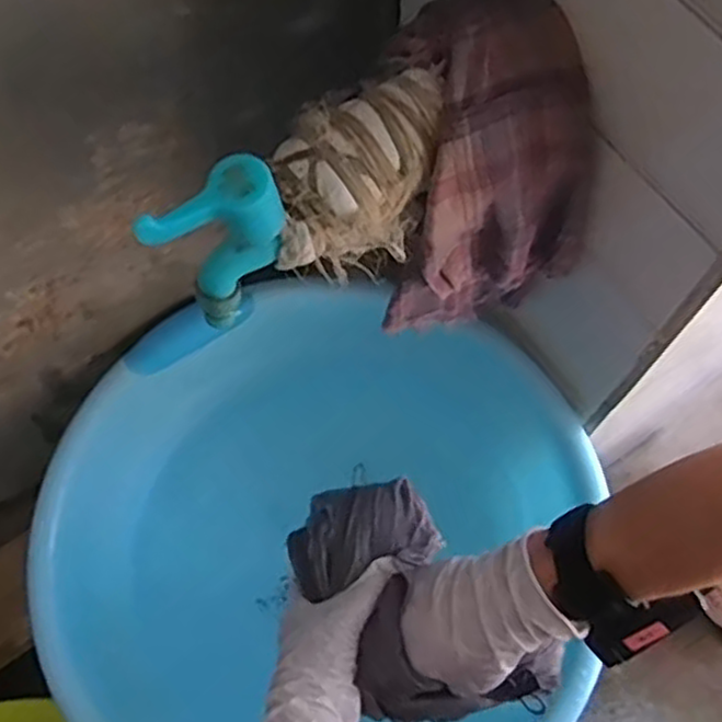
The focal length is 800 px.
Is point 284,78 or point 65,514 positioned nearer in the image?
point 284,78

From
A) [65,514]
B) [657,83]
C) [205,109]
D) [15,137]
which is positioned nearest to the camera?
[657,83]

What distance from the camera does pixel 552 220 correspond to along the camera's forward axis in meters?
0.472

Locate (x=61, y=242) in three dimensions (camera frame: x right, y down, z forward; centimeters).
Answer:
(-19.7, -7.8, 54.0)

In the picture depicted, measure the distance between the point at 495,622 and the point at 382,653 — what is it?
0.264ft

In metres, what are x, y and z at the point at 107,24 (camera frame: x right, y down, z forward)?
(-0.129, -0.172, 0.424)

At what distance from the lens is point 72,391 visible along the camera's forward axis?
2.260 ft

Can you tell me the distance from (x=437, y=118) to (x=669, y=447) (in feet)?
3.474

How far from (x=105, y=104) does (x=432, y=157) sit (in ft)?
0.636

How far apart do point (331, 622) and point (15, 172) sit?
322 mm

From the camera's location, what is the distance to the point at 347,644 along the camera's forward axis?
0.482m

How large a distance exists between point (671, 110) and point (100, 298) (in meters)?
0.415

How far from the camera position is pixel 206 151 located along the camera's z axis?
21.65 inches

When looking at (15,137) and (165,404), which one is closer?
(15,137)

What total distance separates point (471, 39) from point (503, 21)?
24 mm

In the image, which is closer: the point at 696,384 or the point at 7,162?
the point at 7,162

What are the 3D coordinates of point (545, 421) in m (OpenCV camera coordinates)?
(0.151, 0.049, 0.650)

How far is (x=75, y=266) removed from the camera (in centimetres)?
56.4

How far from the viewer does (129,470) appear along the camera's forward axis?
2.180ft

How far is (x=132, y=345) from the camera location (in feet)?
2.191

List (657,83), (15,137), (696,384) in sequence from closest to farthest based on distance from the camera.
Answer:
(657,83) < (15,137) < (696,384)

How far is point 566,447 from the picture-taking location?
0.645m

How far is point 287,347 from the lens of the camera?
27.65 inches
